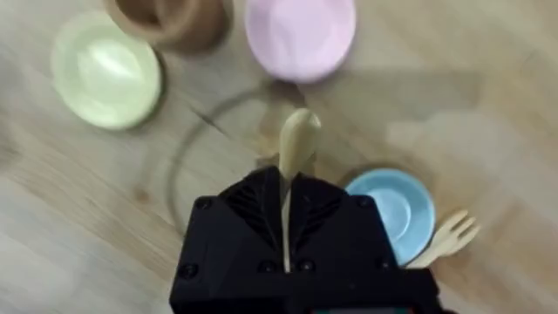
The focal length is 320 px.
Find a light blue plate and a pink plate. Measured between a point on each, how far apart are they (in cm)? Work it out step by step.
Light blue plate: at (397, 205), depth ~ 25.3 cm
Pink plate: at (301, 36), depth ~ 23.1 cm
Gap in the image plane ~ 14.8 cm
Depth gap = 25.3 - 23.1 = 2.2 cm
Distance = sqrt(gap in the image plane**2 + depth gap**2) = sqrt(14.8**2 + 2.2**2) = 15.0 cm
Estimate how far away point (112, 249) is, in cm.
27.3
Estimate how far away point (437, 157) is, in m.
0.25
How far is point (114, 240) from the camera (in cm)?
27.1
